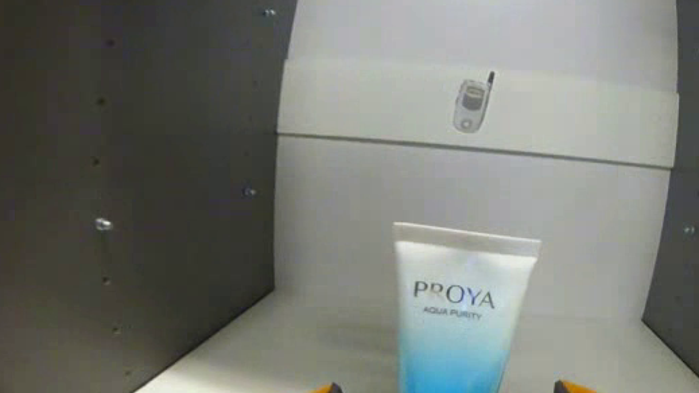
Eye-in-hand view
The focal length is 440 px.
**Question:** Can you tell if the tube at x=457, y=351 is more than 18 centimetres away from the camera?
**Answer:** No.

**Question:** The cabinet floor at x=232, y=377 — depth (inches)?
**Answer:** 9.7 inches.

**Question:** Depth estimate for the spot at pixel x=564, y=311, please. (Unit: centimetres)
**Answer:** 33.3 centimetres.

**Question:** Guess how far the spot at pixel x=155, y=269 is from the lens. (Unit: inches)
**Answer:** 9.4 inches.

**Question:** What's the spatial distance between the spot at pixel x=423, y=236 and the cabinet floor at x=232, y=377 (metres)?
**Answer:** 0.185 metres.

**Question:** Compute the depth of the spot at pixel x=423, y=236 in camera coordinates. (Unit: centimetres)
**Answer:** 13.5 centimetres.

